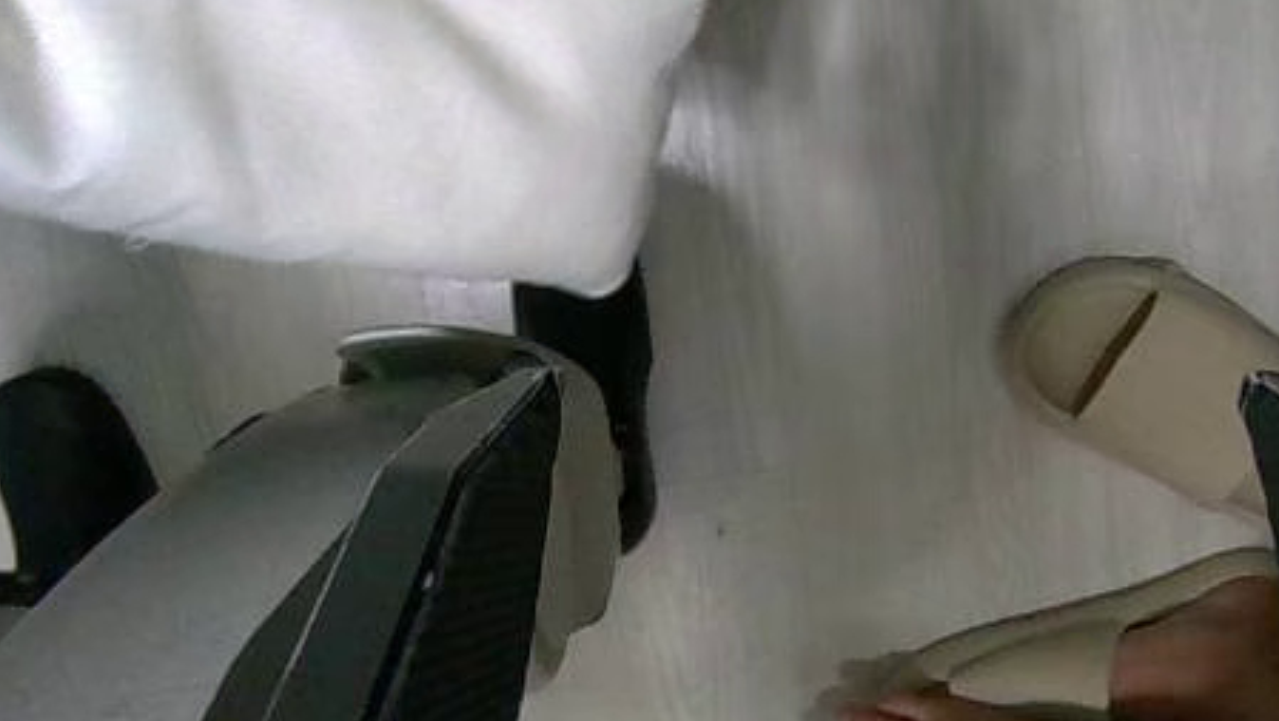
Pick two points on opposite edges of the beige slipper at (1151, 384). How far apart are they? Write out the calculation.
Actual span ≈ 10.2 cm
Edge pixels: (1114, 456), (1203, 287)
Span in the image = √((1203 − 1114)² + (456 − 287)²) = 191 px
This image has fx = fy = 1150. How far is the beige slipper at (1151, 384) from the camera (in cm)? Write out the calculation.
Distance = focal length × actual span / span in the image = 1150 × 10.2 / 191 = 61.4 cm
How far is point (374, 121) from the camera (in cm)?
20.0
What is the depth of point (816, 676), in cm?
65.0
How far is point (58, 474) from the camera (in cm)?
57.4
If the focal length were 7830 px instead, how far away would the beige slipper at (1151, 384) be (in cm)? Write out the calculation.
Distance = focal length × actual span / span in the image = 7830 × 10.2 / 191 = 418.1 cm
